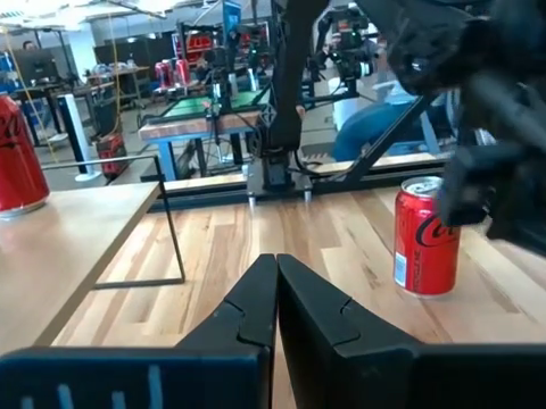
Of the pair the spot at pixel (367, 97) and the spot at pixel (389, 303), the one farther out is the spot at pixel (367, 97).
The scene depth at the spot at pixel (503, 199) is 21cm.
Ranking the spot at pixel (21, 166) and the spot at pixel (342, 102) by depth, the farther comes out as the spot at pixel (342, 102).
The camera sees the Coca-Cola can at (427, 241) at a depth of 39cm.
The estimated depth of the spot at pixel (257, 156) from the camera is 70cm.
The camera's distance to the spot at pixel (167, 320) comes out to 42cm.
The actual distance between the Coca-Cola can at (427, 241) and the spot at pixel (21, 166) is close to 43cm.
